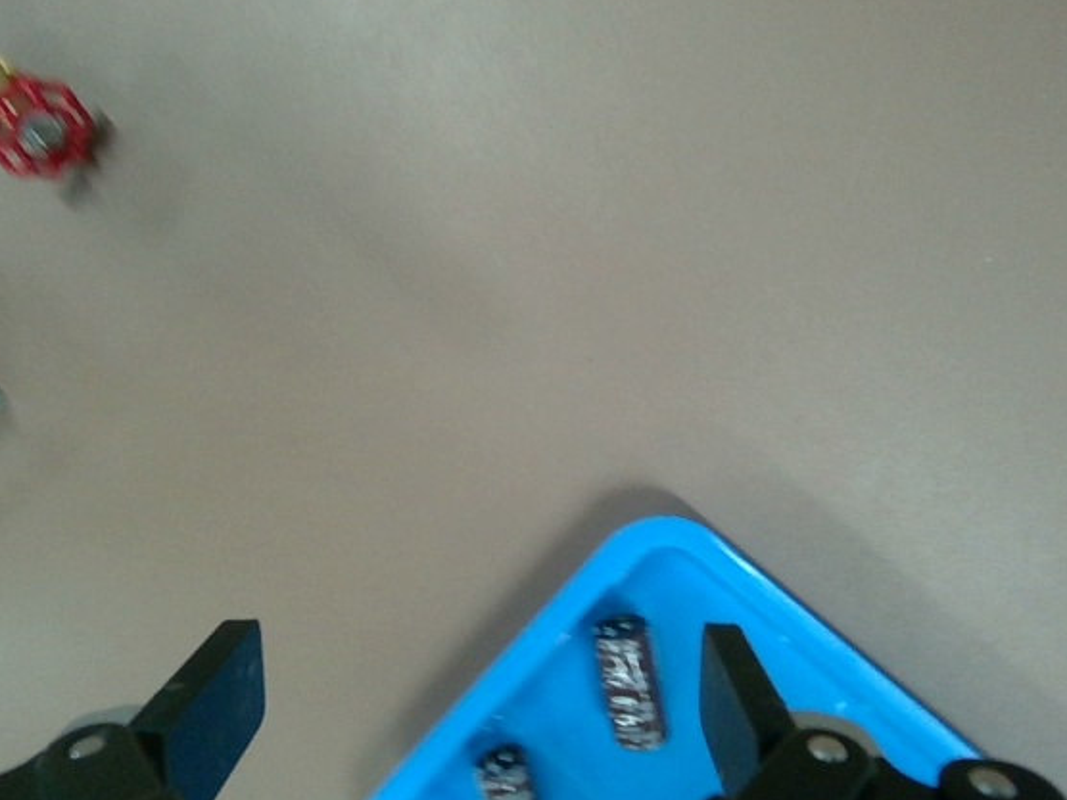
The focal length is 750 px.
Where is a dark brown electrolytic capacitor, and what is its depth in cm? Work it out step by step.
Location: (622, 637)
Endpoints: (619, 617), (642, 749)
Apparent size = sqrt((642 - 619)^2 + (749 - 617)^2) = 134 px
Real size ≈ 6.5 cm
Depth = focal length * real size / apparent size = 750 * 6.5 / 134 = 36.4 cm
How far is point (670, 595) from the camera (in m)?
0.388
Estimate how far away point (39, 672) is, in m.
0.441
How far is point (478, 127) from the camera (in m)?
0.373
